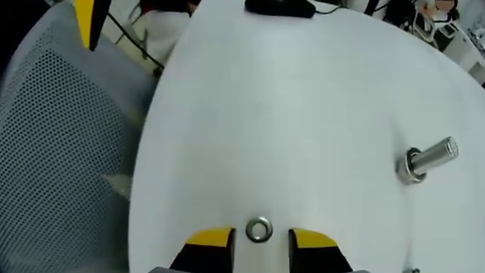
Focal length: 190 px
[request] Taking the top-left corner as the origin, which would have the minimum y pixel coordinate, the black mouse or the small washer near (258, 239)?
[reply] the black mouse
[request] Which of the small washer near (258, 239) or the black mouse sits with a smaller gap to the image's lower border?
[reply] the small washer
